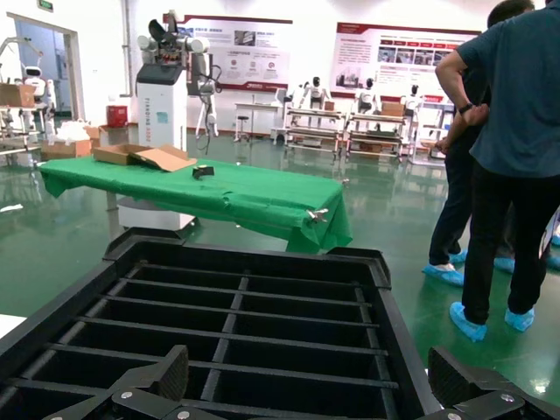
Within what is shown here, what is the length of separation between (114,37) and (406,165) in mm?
6027

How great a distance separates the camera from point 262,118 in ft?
21.826

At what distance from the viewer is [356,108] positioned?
6333 mm

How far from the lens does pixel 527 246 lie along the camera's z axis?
1544mm

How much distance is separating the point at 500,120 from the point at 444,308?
3.465 feet

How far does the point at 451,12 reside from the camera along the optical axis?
226.01 inches

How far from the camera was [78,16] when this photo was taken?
5.830 metres

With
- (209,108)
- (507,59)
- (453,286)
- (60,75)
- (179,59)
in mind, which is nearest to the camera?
(507,59)

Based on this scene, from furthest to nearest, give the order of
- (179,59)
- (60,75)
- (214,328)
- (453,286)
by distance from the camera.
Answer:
(60,75) > (179,59) > (453,286) > (214,328)

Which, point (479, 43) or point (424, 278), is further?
point (424, 278)

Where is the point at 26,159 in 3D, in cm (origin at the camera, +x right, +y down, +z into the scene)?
(-345.2, -71.0, 458.3)

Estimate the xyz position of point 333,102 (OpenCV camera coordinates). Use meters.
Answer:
(0.975, -2.057, 6.441)

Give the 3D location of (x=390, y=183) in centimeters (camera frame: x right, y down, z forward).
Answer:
(152.3, -40.4, 480.1)

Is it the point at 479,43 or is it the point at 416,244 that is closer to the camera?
the point at 479,43

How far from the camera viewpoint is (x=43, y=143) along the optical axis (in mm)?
4512

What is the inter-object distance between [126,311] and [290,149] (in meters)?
6.273

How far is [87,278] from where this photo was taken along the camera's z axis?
1.164ft

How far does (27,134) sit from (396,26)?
599.0 centimetres

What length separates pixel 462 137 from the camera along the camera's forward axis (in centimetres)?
179.7

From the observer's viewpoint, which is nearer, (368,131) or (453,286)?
(453,286)

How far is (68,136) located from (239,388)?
5.091m

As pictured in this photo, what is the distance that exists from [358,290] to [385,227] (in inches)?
112.78

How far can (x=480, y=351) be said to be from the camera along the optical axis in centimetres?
159.5
